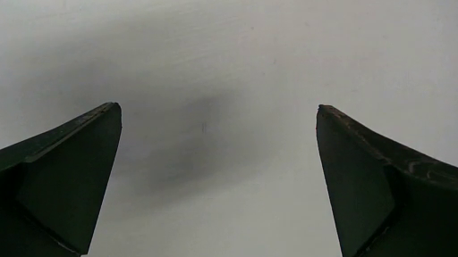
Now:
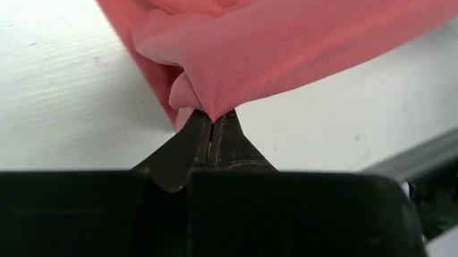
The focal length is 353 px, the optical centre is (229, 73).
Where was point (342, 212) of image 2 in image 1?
on the gripper
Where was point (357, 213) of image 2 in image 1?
on the gripper
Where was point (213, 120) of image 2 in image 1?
on the gripper
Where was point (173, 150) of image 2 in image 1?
on the gripper
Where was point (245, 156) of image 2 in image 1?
on the gripper
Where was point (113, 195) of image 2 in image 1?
on the gripper
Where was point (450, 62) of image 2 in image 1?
out of view
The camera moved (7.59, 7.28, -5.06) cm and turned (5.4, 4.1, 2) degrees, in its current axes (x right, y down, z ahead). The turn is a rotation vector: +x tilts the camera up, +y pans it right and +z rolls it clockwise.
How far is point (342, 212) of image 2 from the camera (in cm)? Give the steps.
Same point in image 1: it moves with the camera, so can't triangulate
Depth ≈ 3.2 cm
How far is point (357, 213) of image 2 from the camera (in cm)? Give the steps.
Same point in image 1: it moves with the camera, so can't triangulate
Depth ≈ 3.2 cm
